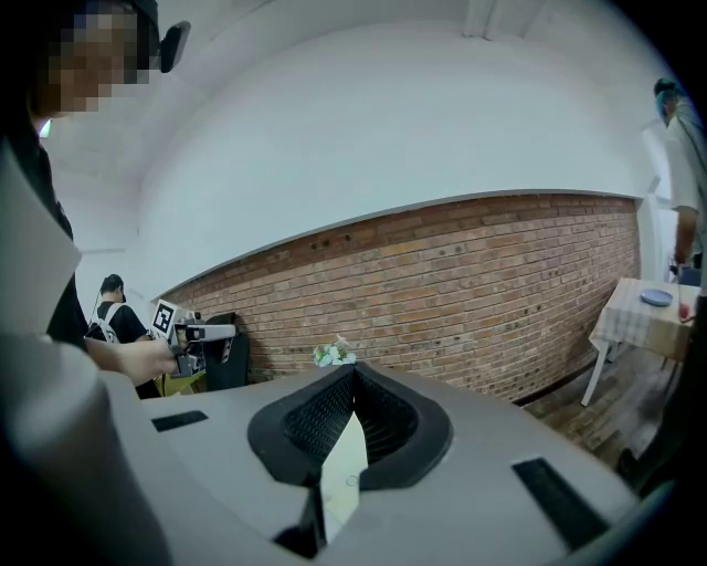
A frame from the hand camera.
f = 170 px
<question>what's the real distance the surface at (260, 182) to the surface at (244, 322)
[A] 83.2 inches [B] 55.3 inches [C] 36.8 inches [D] 24.5 inches</question>
<answer>C</answer>
<question>What's the camera depth reading for the surface at (273, 313)?
[A] 26.5 inches [B] 39.6 inches</question>
<answer>B</answer>
<question>Camera distance of the surface at (225, 345)?
[A] 19.8 inches [B] 7.0 inches [C] 11.8 inches</question>
<answer>C</answer>
<question>Using depth, how far is the surface at (225, 345) from the surface at (447, 211)?
[A] 39.1 inches [B] 21.0 inches</question>
<answer>A</answer>
<question>The surface at (233, 314) is how far from the camera?
[A] 62.5 inches [B] 41.0 inches</question>
<answer>B</answer>
<question>Which is closest to the camera between the surface at (417, 264) and the surface at (244, 322)?
[A] the surface at (244, 322) [B] the surface at (417, 264)</question>
<answer>B</answer>
